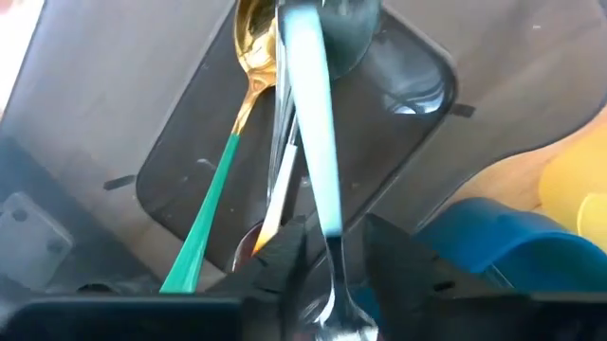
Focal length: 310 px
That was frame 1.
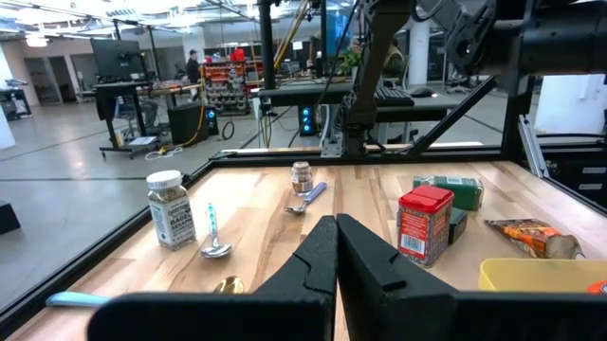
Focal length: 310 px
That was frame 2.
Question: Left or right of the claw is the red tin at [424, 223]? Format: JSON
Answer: {"value": "right"}

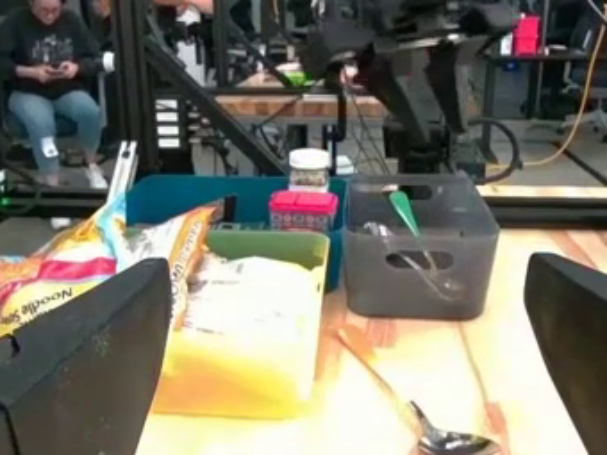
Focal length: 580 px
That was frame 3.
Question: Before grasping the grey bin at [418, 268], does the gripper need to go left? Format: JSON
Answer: {"value": false}

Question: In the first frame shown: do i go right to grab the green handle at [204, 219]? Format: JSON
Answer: {"value": false}

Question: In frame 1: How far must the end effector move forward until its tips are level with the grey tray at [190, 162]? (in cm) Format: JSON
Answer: {"value_cm": 8.1}

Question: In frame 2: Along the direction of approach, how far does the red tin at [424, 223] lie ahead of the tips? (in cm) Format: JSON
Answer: {"value_cm": 21.7}

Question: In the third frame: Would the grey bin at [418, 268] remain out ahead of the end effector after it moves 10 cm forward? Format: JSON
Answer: {"value": true}

